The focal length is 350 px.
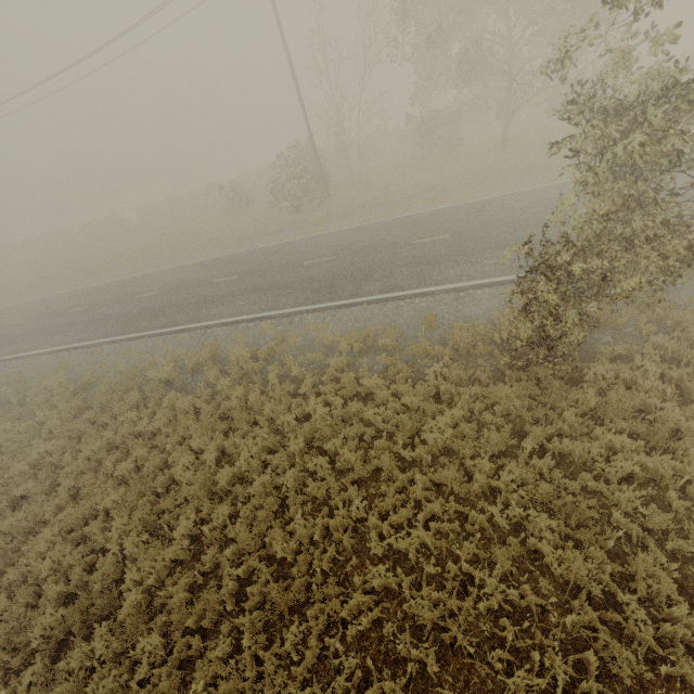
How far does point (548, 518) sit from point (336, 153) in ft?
74.2

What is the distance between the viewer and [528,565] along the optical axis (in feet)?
18.4

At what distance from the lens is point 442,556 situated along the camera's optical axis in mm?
6059

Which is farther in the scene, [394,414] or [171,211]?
[171,211]

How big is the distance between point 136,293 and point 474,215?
1796cm

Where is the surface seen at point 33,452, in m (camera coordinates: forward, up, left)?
(10.60, -3.23, 9.59)

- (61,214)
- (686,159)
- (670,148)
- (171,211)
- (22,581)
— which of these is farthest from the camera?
(61,214)

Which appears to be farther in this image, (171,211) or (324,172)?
(171,211)

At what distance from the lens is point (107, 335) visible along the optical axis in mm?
16234

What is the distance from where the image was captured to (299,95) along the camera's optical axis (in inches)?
792

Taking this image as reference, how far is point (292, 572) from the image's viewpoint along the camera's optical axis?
638 centimetres

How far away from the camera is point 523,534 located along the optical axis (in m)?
5.83

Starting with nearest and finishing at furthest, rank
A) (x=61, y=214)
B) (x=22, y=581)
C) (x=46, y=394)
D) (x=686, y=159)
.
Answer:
(x=686, y=159), (x=22, y=581), (x=46, y=394), (x=61, y=214)

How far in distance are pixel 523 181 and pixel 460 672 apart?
18791 millimetres

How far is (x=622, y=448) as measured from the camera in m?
6.44

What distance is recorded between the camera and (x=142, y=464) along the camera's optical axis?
977 cm

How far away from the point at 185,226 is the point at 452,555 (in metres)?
30.8

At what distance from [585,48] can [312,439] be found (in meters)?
25.4

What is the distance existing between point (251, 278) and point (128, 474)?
987cm

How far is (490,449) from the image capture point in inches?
275

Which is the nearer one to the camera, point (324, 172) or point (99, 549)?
point (99, 549)
